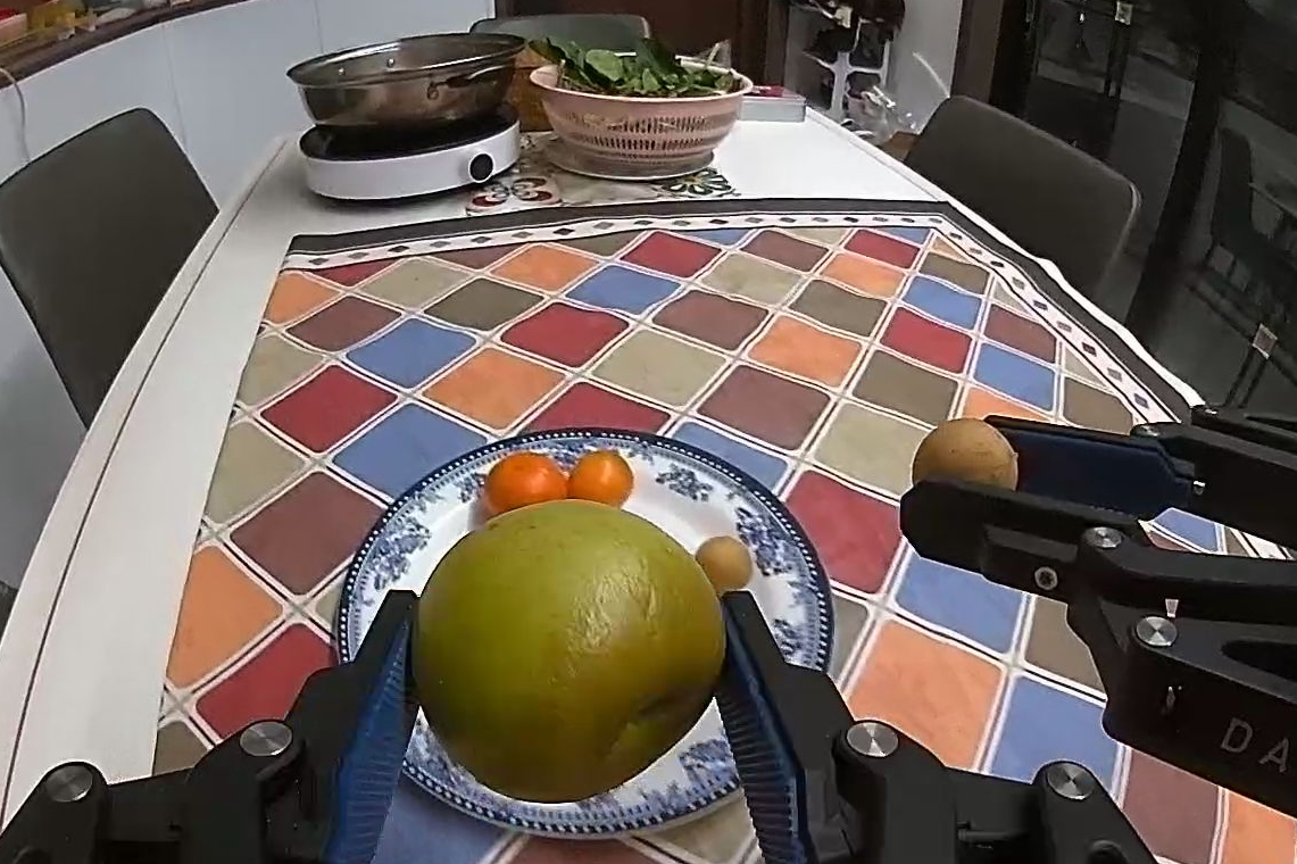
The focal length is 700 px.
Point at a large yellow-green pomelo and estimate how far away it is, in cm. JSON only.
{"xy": [572, 644], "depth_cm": 8.8}
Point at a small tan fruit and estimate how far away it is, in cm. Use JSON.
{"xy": [963, 449], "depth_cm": 13.3}
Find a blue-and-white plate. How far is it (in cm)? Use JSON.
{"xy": [686, 490], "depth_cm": 35.2}
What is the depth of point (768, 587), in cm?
30.3
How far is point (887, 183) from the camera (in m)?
0.756
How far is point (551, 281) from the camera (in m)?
0.545
